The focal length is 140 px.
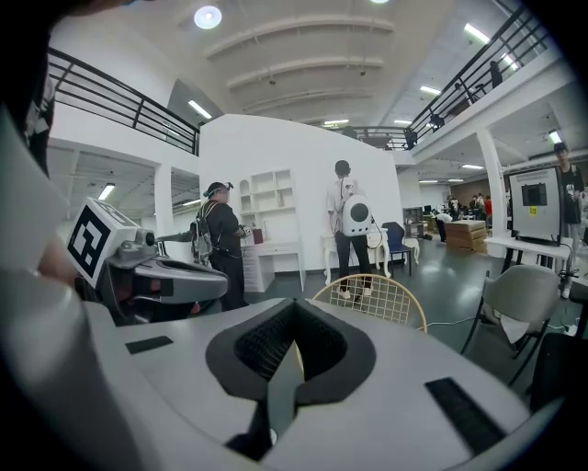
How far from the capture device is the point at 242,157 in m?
2.343

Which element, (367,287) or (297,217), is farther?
(297,217)

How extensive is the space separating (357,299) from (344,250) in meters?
0.610

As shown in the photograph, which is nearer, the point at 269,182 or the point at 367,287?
the point at 367,287

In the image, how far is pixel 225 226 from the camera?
1.321 metres

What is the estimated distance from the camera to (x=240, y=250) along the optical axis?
4.977 ft

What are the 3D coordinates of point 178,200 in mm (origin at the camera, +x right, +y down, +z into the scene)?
(-4648, -1558, 4555)

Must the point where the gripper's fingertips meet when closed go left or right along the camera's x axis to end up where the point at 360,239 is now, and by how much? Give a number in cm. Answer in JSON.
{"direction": "right", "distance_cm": 75.2}

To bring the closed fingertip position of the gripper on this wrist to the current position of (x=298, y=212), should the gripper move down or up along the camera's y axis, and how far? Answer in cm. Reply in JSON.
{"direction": "up", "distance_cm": 49.1}

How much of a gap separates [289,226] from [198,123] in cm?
366.8

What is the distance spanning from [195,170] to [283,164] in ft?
7.279

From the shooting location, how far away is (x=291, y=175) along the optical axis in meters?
2.159

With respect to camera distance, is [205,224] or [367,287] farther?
[367,287]

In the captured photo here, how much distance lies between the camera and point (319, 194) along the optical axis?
222.8 cm

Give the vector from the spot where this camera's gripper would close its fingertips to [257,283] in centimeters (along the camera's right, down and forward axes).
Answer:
(-57.4, 63.8, 197.2)

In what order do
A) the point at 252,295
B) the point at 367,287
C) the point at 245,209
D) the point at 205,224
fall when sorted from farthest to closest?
1. the point at 245,209
2. the point at 252,295
3. the point at 367,287
4. the point at 205,224

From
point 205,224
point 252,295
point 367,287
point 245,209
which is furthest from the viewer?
point 245,209

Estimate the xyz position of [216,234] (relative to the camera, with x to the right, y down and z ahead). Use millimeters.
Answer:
(-792, -50, 1302)

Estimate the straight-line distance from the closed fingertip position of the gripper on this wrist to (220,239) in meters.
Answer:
1.436

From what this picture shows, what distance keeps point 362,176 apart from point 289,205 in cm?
130.8

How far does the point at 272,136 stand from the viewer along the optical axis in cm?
220.2

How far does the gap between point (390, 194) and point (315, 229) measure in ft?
4.616

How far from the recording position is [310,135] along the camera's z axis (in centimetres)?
210.0

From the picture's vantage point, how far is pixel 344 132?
3364mm

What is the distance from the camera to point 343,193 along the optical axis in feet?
4.890

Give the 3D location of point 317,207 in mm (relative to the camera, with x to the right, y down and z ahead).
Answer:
(366, -522, 2265)

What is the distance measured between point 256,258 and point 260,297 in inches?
22.34
